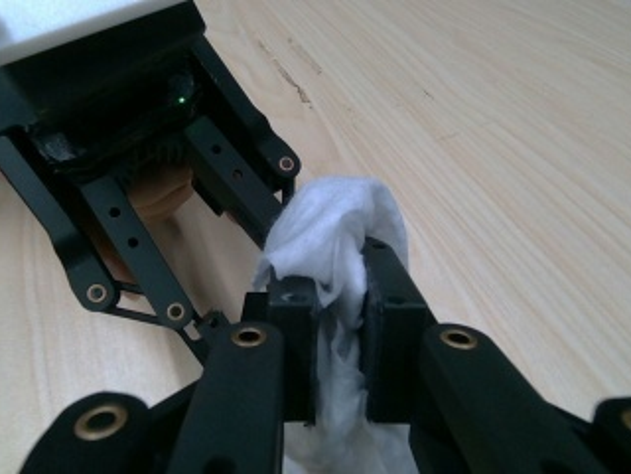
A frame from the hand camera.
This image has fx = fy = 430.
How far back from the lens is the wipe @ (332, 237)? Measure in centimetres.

roughly 8.8 cm

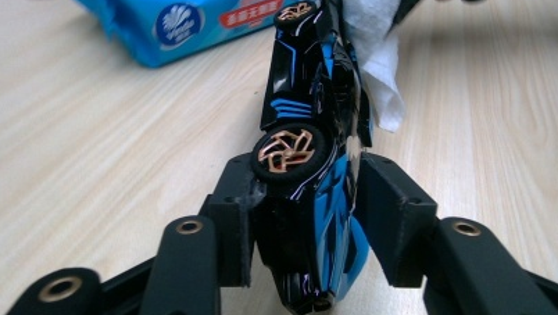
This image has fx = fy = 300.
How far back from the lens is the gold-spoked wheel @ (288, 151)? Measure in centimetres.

roughly 8.8 cm

